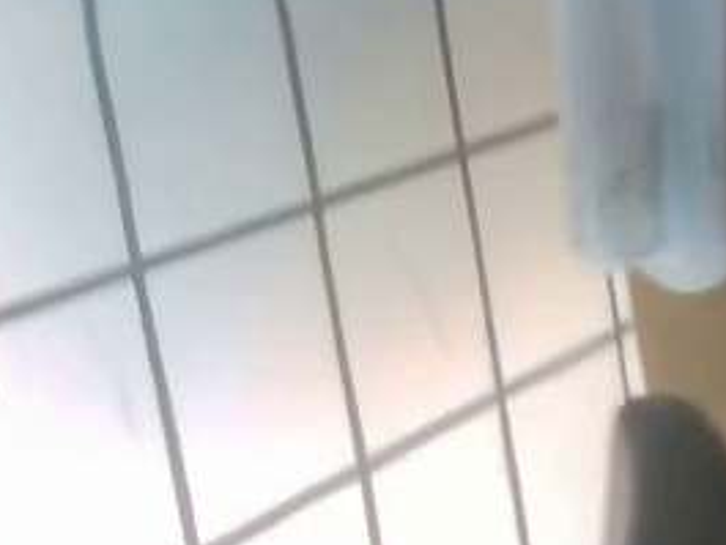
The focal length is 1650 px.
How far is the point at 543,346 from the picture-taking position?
0.336 m

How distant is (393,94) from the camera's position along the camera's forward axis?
0.981ft

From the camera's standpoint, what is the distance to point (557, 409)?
0.341 metres

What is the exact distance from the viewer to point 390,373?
302 millimetres

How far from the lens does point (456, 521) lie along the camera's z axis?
32.0 centimetres
